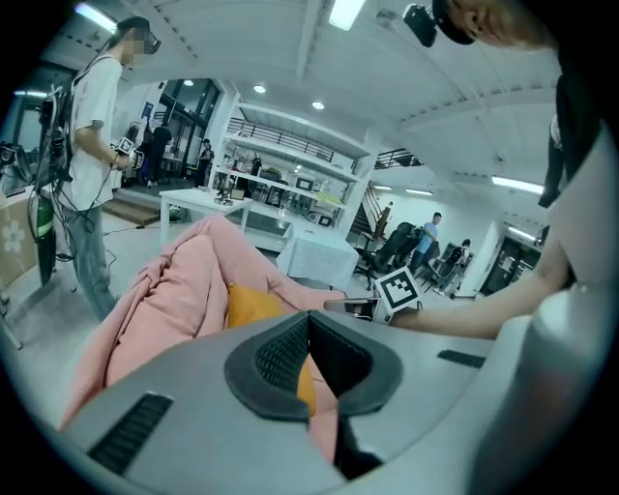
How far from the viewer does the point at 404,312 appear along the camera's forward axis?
219 millimetres

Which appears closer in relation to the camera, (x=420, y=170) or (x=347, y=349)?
(x=347, y=349)

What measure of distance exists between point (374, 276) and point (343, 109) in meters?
3.031

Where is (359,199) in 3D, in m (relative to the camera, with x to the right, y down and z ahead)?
(0.786, -0.663, 2.093)

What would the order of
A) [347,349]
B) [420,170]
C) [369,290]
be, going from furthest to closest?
[420,170] > [369,290] > [347,349]

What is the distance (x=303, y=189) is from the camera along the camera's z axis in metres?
1.890

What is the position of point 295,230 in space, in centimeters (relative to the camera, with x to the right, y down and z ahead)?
(-11.4, -12.0, 136.7)

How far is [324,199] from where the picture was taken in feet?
5.945

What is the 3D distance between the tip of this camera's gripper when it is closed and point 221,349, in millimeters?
74

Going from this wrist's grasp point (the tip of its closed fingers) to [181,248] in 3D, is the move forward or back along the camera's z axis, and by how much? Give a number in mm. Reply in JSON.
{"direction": "forward", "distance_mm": 129}

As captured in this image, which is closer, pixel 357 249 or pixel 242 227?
pixel 242 227

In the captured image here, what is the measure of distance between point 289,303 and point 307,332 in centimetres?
51.3

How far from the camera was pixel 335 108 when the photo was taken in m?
2.114

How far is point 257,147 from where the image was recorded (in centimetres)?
161.3

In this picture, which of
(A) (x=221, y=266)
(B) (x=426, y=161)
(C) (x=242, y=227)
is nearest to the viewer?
(A) (x=221, y=266)

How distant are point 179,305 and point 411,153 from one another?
367.5 centimetres

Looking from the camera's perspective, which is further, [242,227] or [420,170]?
[420,170]

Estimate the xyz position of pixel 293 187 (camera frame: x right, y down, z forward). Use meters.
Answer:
(-0.186, -0.750, 1.865)

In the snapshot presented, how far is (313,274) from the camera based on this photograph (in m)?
1.308

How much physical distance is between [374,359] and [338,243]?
144.7 cm

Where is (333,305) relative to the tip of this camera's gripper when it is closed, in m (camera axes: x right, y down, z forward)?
(0.044, 0.075, 0.170)

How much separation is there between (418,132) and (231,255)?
10.933ft

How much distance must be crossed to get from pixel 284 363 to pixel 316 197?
185.1 cm

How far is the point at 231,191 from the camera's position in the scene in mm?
1258

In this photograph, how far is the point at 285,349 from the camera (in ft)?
0.248

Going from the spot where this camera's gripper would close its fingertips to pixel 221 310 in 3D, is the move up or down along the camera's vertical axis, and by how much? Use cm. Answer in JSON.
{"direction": "down", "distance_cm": 9.2}

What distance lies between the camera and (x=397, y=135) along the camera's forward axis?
6.791 feet
